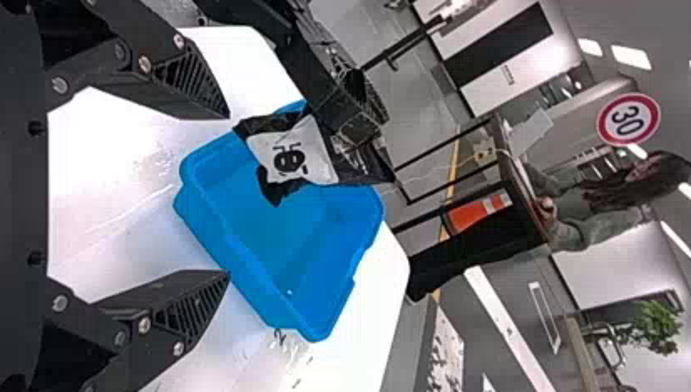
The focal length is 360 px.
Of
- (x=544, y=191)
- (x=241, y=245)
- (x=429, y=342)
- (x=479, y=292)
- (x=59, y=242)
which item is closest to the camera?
(x=59, y=242)

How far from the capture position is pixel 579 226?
1.693 metres

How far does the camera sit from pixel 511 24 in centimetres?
543.5

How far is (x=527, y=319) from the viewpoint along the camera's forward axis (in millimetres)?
4343

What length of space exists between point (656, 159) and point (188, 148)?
2.082m

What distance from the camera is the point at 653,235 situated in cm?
561.8

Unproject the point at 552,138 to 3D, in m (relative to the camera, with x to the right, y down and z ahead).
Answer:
(2.603, -0.726, 4.483)

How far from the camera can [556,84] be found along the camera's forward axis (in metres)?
5.500

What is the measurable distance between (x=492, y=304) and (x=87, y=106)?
397.9 cm

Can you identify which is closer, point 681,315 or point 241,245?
point 241,245

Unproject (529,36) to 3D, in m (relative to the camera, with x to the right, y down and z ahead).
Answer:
(2.800, -2.436, 5.418)

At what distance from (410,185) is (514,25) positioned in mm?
3962

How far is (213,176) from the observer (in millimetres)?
433

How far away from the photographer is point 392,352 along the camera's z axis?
1.976 metres

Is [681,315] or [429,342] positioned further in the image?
[681,315]

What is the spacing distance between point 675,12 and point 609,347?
4.929m

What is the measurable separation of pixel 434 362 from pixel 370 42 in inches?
129.67

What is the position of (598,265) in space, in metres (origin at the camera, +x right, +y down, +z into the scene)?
(4.225, 1.163, 5.964)

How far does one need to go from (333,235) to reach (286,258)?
111mm

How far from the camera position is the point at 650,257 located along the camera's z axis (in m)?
5.677

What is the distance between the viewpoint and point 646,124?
9.322ft

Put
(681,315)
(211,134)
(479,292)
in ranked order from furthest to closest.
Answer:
(681,315) > (479,292) > (211,134)

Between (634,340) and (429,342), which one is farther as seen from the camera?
(634,340)
